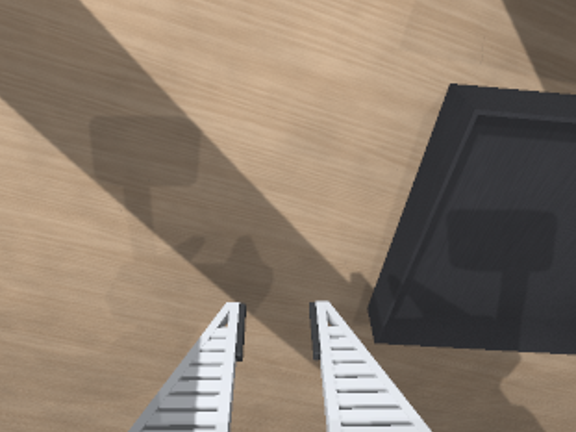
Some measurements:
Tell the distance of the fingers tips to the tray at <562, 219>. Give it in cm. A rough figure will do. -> 22
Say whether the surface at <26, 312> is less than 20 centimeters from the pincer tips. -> No.
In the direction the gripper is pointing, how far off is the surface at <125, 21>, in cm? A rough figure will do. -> 12
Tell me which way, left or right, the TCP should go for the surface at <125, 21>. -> left
